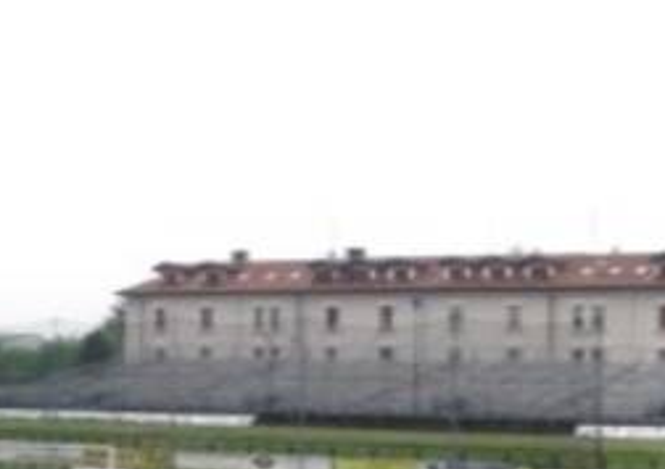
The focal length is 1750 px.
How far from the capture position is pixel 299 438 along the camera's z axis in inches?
3007

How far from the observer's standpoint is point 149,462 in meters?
61.5

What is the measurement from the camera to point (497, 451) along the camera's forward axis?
64.0 metres

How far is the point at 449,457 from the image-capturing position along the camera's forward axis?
59.6 m

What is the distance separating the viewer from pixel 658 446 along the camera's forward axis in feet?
238

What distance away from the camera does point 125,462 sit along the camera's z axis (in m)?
62.3

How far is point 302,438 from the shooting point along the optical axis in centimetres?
7651

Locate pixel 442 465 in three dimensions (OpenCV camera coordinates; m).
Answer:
(3.48, 7.33, 55.19)

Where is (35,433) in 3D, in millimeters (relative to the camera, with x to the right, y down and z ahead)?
(-13449, 9022, 78991)

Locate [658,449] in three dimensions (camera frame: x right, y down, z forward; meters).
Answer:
(13.30, 8.76, 70.81)

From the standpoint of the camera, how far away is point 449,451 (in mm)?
67011

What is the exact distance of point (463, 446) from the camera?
234 ft
